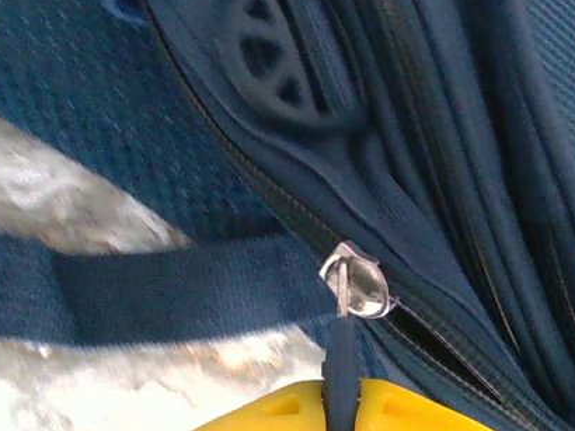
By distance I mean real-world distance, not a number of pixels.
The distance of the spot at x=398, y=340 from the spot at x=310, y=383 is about 3 centimeters.
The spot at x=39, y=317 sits 14 centimeters from the camera.
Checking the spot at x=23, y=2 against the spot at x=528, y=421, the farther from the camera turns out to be the spot at x=23, y=2.
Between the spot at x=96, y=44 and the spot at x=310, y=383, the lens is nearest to the spot at x=310, y=383.
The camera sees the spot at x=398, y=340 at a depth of 12 centimeters.
